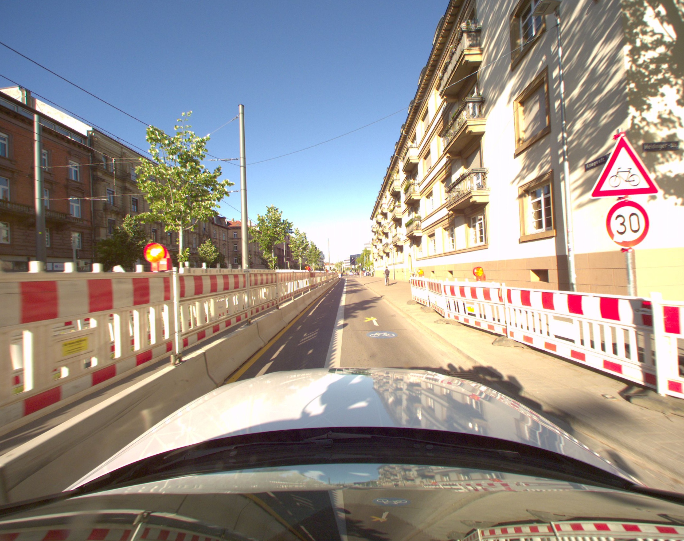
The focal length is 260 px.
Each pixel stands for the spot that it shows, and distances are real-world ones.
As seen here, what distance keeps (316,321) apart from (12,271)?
103 ft

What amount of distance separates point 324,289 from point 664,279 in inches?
657

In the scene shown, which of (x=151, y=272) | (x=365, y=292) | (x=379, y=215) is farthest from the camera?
(x=379, y=215)

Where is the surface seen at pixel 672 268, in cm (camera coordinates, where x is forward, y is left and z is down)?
(565, -737, -4)

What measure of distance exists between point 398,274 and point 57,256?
122 feet

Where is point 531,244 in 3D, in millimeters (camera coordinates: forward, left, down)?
(8972, -6662, -887)

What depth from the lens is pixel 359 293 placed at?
56.5ft

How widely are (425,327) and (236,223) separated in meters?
81.2

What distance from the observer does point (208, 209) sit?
25.2 feet

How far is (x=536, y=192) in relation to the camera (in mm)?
9301

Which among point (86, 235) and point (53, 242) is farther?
point (86, 235)

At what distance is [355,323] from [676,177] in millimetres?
8166

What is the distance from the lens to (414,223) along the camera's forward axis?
81.4 ft

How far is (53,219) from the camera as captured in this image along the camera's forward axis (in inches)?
988

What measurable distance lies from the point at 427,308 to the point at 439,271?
430 inches

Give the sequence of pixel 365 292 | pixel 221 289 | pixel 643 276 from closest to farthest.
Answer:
pixel 221 289, pixel 643 276, pixel 365 292

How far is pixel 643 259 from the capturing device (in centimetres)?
567

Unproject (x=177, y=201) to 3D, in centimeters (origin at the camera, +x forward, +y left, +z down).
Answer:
(744, 467, -192)

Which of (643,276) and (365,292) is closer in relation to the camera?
(643,276)

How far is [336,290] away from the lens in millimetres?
20940

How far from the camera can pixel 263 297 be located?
6246 mm

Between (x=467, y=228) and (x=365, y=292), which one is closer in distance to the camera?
(x=467, y=228)

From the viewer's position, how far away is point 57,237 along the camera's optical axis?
26.6 meters
